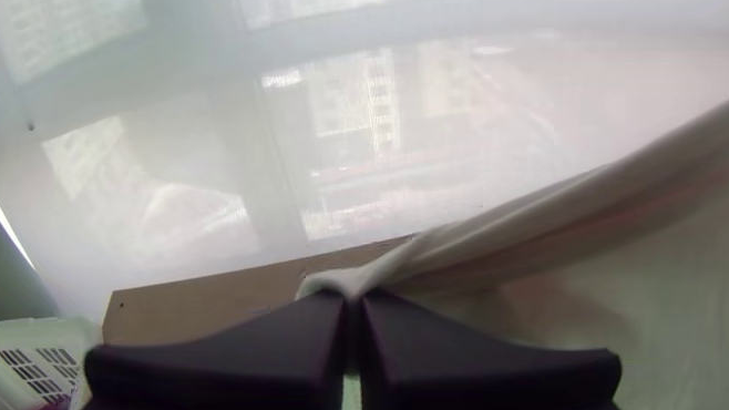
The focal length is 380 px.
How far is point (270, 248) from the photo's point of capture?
0.670m

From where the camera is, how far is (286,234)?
654 millimetres

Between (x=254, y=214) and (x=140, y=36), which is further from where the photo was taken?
(x=254, y=214)

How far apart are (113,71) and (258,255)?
40.4cm

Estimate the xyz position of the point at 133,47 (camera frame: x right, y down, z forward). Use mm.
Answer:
(-313, -214, 419)

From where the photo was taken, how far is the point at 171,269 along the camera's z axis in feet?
2.168

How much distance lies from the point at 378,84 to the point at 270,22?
0.173m

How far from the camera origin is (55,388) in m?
0.412

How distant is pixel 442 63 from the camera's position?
1.693 feet

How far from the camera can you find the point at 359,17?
45.9 cm

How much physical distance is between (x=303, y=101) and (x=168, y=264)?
1.338 ft

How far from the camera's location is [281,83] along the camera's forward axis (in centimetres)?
49.8

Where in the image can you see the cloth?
(710, 242)

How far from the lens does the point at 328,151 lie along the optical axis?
57.4 cm

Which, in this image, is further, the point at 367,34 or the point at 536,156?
the point at 536,156

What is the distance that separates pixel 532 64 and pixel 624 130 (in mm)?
286

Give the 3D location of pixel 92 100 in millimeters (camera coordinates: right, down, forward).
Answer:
(-401, -153, 445)
